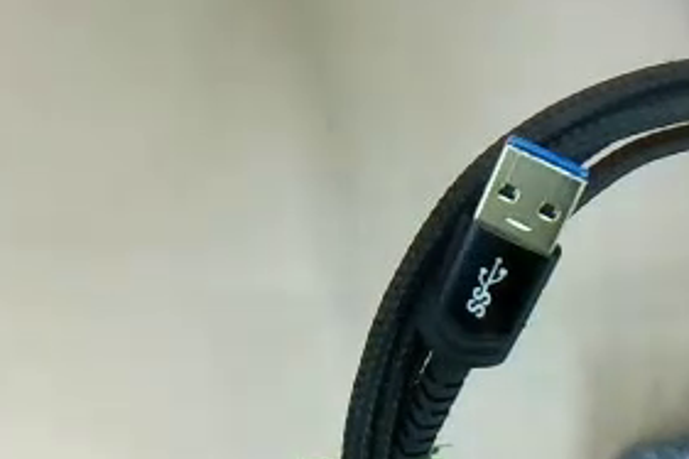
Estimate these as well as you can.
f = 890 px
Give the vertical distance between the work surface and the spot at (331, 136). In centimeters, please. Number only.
0.0
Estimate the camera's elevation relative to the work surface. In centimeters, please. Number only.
30.4
